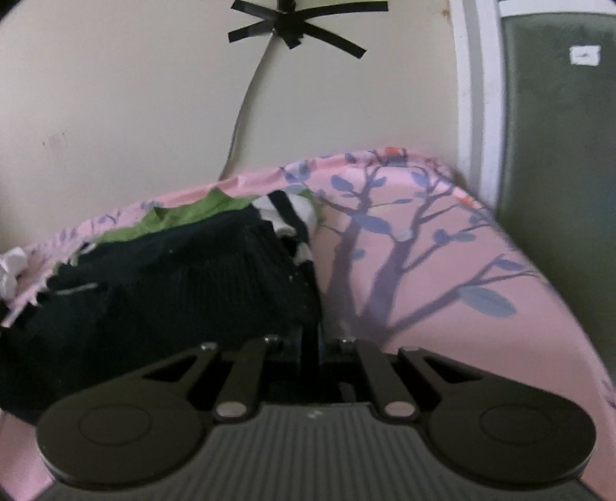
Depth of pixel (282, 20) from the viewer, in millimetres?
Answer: It's 296 millimeters away.
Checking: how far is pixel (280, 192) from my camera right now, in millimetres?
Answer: The camera is 320 millimeters from pixel (280, 192).
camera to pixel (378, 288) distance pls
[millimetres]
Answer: It's roughly 195 millimeters from the lens.
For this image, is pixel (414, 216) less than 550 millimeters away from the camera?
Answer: Yes.
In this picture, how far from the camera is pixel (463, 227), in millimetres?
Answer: Maybe 244 millimeters.
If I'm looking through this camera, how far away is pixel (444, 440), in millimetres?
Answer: Approximately 43 millimeters.
